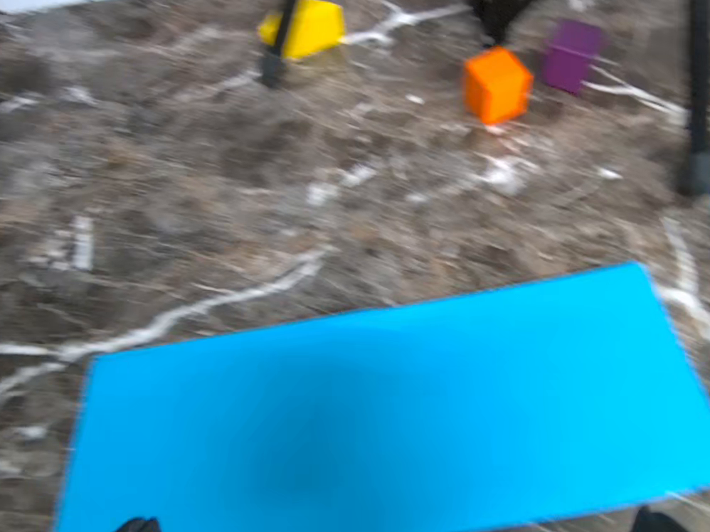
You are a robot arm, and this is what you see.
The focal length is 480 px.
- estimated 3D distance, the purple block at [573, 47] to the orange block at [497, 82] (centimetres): 5.7
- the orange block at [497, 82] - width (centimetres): 4.3
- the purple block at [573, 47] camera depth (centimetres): 30.8
